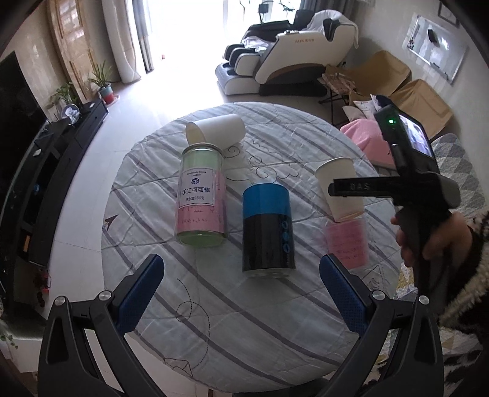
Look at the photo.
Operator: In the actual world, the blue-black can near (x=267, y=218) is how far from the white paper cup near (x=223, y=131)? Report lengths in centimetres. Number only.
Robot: 16.1
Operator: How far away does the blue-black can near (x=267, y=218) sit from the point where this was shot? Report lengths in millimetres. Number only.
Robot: 215
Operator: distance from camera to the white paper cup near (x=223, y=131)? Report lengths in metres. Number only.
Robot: 0.288
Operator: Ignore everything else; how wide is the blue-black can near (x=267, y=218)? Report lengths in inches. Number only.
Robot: 2.3
